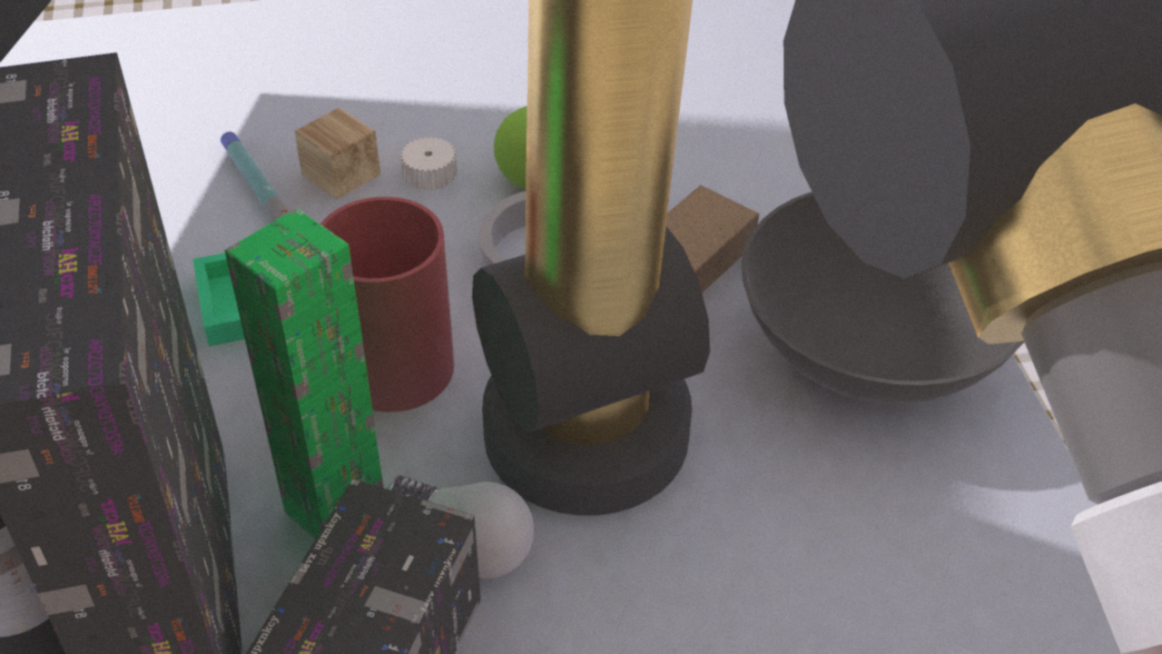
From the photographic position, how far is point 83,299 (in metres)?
0.502

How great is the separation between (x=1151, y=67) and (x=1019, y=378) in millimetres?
515

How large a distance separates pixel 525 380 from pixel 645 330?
6.8 centimetres

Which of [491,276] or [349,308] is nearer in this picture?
[349,308]

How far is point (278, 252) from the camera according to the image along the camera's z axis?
640 millimetres

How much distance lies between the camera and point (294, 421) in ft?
2.277

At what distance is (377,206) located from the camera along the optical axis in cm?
81.4

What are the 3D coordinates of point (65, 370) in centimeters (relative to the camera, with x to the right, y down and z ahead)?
(-17.8, 1.5, 47.7)

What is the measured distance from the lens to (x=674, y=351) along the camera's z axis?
73.1 centimetres

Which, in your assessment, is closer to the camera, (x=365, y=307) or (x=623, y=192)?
(x=623, y=192)

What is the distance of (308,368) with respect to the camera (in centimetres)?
67.0

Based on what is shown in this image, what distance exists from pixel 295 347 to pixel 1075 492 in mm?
453

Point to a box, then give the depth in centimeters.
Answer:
[306, 362], 66.6 centimeters

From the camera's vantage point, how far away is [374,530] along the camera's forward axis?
0.680m

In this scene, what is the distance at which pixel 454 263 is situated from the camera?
0.932m

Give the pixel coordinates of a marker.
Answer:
[253, 175]

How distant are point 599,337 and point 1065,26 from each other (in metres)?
0.376

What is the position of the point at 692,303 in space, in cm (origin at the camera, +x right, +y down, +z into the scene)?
(5.9, -1.2, 72.7)

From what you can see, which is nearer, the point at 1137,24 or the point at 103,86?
the point at 1137,24
